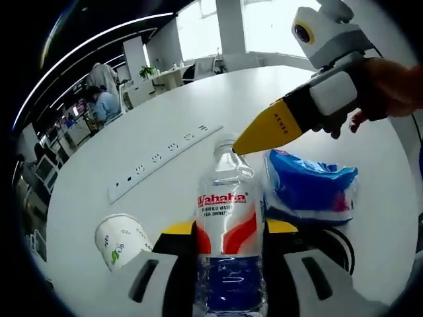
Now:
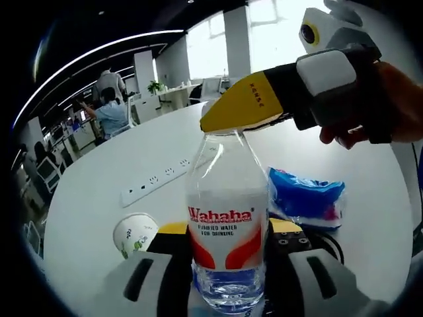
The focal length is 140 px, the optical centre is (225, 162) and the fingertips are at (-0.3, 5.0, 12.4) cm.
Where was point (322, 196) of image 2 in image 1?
[332, 183]
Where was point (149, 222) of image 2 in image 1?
[129, 224]
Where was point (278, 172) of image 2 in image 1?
[280, 153]
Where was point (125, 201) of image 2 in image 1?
[112, 196]
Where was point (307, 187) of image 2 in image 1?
[315, 174]
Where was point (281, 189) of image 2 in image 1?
[284, 175]
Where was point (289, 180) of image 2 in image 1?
[293, 164]
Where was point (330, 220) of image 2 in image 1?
[340, 211]
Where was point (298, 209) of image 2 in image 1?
[304, 200]
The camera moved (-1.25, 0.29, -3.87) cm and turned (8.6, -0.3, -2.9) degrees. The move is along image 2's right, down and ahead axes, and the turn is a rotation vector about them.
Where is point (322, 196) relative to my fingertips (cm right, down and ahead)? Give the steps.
In image 1: (332, 183)
Lens distortion: too large to triangulate
Depth by eye ≈ 16.2 cm
Right of the camera ≈ 14.1 cm
Down from the camera ≈ 4.9 cm
From the fingertips = (right, down, depth) − fingertips = (14.1, 4.9, 16.2) − (-0.3, 5.0, 12.4) = (14.4, -0.1, 3.8) cm
Between the fingers? no
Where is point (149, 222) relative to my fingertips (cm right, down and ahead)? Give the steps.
In image 1: (129, 224)
Lens distortion: too large to triangulate
Depth by eye ≈ 13.7 cm
Right of the camera ≈ -8.9 cm
Down from the camera ≈ 7.1 cm
From the fingertips = (right, down, depth) − fingertips = (-8.9, 7.1, 13.7) − (-0.3, 5.0, 12.4) = (-8.6, 2.1, 1.3) cm
Between the fingers? no
